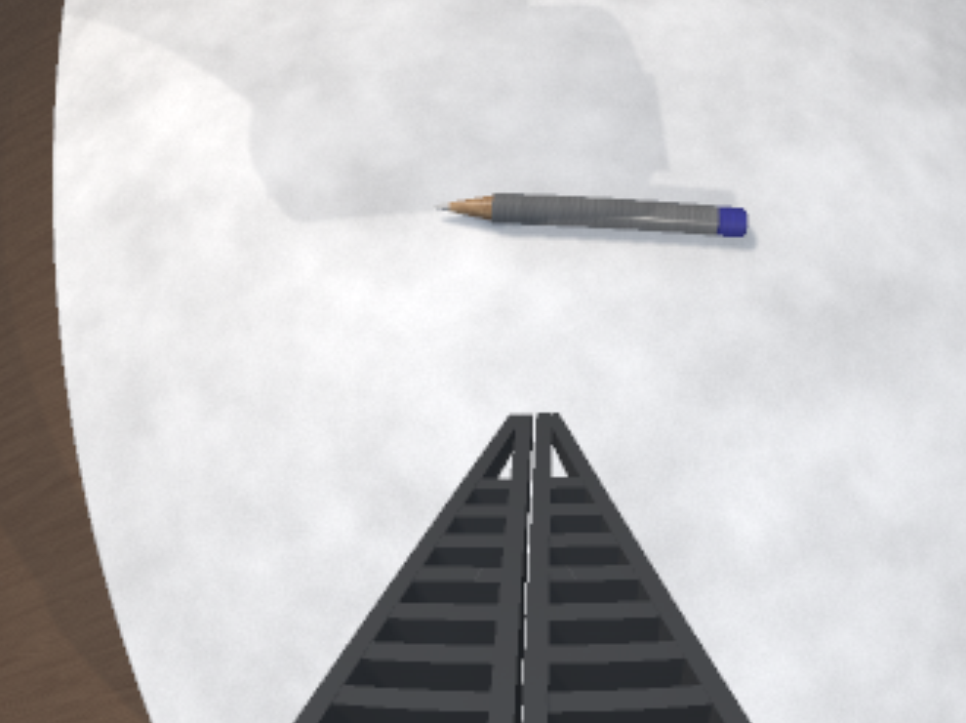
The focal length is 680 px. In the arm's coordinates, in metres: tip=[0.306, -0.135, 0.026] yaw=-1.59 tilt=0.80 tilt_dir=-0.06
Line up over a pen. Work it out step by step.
Pen: pixel (604, 215)
Going straight down, the gripper lands at: (535, 468)
Offset right in the image ≈ 0.022 m
Offset up in the image ≈ 0.083 m
Image right, in the arm's axes = (cos(yaw), sin(yaw)) = (cos(-1.59), sin(-1.59)) = (-0.019, -1.000)
Image up, in the arm's axes = (-sin(yaw), cos(yaw)) = (1.000, -0.019)
Move = offset right × image right + offset up × image up = 0.022 × (-0.019, -1.000) + 0.083 × (1.000, -0.019) = (0.083, -0.024) m
Goal = tip + move = (0.306, -0.135) + (0.083, -0.024) = (0.389, -0.159) m
Distance to move = √(0.083² + (-0.024)²) = 0.086 m
Lined up before moving (within 0.02 m)? 0.086 ≥ 0.02, so no
